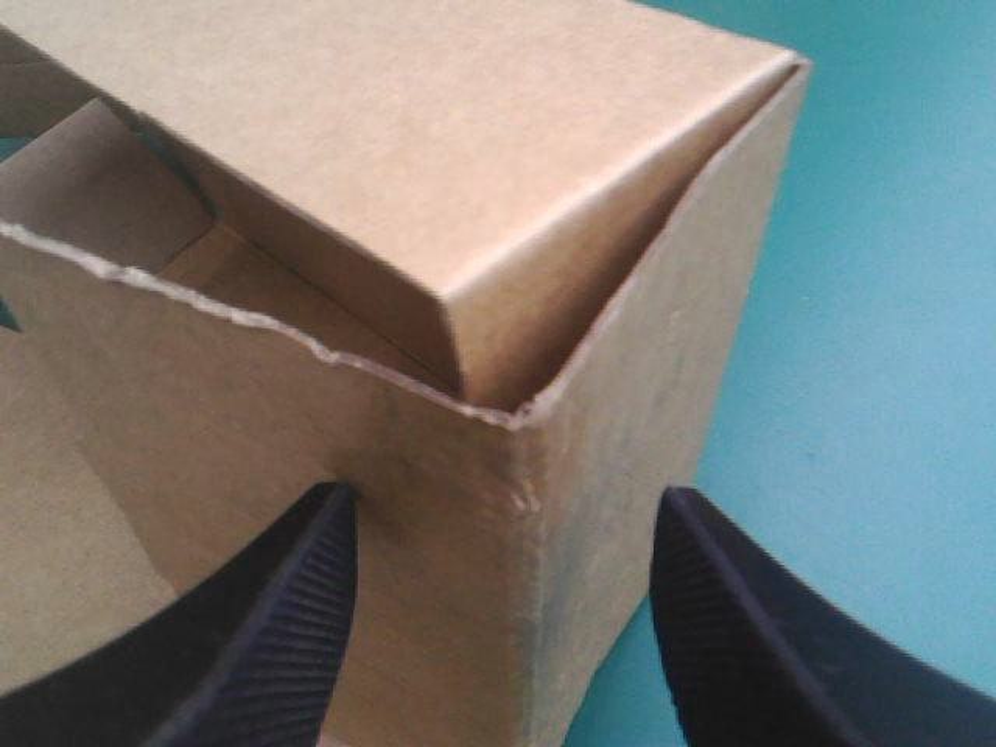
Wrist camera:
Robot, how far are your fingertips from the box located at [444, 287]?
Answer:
~1.9 inches
